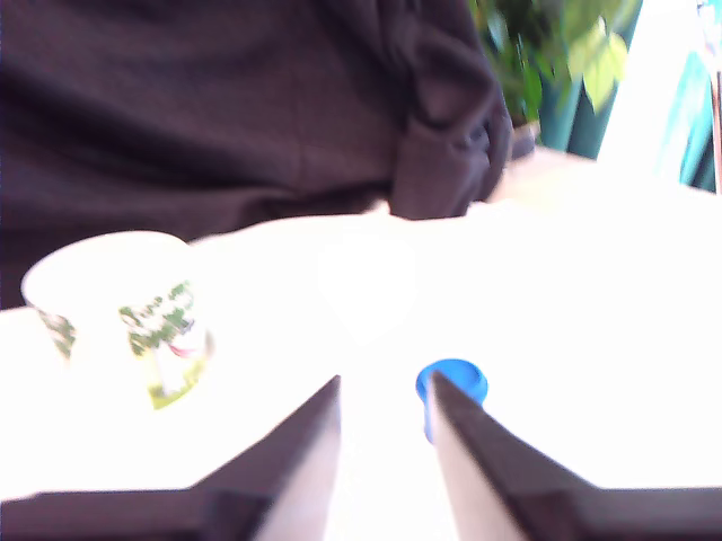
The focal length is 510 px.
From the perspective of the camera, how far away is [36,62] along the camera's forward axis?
325mm

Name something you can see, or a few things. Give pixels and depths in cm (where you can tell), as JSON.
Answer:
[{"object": "cup", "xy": [124, 310]}, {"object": "capsule", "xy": [459, 372], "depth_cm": 28.1}]

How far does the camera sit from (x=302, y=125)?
422 millimetres

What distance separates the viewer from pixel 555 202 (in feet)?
1.812

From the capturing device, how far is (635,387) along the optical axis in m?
0.307

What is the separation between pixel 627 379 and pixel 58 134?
0.406m

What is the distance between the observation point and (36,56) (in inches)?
12.75

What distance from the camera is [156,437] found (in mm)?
281

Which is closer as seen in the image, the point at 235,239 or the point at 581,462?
the point at 581,462

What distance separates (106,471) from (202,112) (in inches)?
9.93

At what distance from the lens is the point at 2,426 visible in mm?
288

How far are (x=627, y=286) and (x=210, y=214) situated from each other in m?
0.340

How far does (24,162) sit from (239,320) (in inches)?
7.08

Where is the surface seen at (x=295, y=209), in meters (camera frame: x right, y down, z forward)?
(-0.064, -0.055, 0.467)

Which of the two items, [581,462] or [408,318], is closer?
[581,462]

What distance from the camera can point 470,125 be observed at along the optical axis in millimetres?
437

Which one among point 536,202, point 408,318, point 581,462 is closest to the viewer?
point 581,462

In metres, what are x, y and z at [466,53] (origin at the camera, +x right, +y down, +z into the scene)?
(0.086, -0.183, 0.436)
